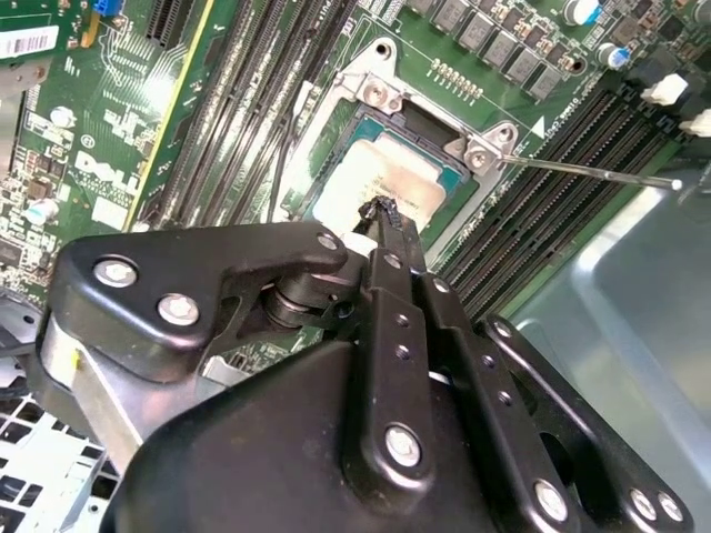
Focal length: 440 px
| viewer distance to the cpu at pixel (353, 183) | 17.3 cm |
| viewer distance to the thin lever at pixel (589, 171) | 12.9 cm |
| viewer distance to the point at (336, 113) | 16.5 cm |
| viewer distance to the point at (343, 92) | 16.1 cm |
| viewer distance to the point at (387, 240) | 14.4 cm |
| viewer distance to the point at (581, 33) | 15.0 cm |
